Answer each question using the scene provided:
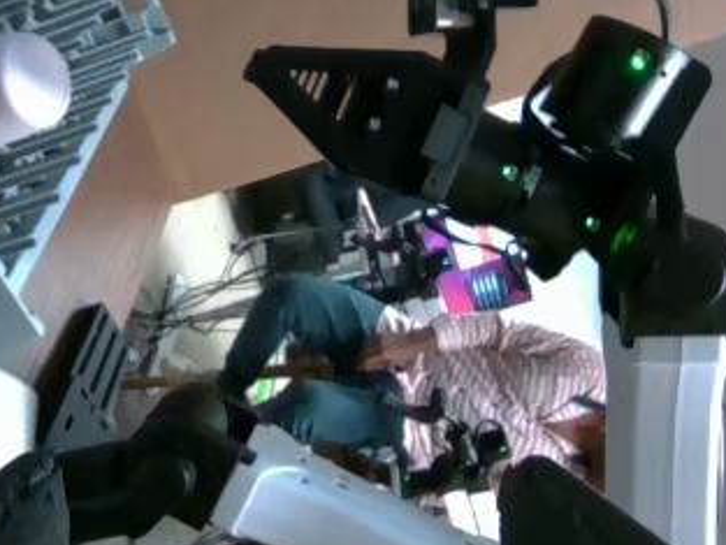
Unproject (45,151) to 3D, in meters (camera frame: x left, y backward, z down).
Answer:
(0.252, -0.570, -0.095)

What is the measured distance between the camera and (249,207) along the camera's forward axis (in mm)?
3561

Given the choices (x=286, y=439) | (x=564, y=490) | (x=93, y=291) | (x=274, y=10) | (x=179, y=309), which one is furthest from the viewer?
(x=179, y=309)

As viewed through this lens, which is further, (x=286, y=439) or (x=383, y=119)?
(x=286, y=439)

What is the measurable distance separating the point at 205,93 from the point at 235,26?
95mm

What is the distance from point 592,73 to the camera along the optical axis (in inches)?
15.05

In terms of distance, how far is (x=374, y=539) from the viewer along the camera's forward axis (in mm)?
467

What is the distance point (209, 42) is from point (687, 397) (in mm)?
682

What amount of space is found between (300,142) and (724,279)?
654mm

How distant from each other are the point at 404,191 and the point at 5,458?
11.47 inches

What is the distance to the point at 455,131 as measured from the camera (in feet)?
1.17

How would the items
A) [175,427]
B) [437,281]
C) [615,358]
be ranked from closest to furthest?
[615,358]
[175,427]
[437,281]

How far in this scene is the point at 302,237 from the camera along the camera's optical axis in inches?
138.26

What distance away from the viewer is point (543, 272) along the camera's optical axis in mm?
420

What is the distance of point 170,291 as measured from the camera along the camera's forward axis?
2.98 metres

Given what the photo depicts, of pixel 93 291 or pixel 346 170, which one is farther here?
pixel 93 291

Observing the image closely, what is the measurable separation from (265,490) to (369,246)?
6.928ft

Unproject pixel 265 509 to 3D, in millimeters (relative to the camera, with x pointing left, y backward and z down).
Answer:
(61, -465, 144)

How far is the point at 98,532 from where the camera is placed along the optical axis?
0.47 metres

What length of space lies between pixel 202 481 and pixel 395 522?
12.0 centimetres

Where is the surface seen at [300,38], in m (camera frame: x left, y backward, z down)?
(0.076, -0.884, -0.280)

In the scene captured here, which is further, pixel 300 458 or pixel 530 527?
pixel 300 458

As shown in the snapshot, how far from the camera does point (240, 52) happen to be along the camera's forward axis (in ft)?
2.92
